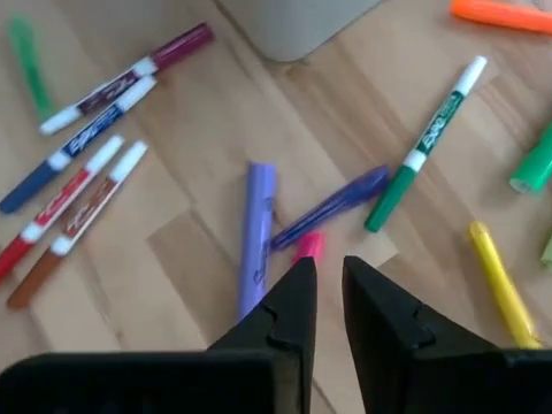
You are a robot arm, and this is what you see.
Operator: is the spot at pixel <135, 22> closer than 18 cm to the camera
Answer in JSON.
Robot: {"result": false}
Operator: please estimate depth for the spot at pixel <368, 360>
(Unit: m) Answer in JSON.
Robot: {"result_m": 0.081}
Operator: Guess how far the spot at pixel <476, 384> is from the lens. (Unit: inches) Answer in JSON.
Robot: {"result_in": 1.6}
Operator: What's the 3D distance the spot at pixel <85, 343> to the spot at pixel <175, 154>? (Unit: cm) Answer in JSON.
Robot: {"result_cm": 13.8}
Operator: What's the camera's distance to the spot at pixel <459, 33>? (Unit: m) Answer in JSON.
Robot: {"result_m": 0.248}
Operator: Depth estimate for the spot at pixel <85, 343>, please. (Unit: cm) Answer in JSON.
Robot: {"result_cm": 25.1}
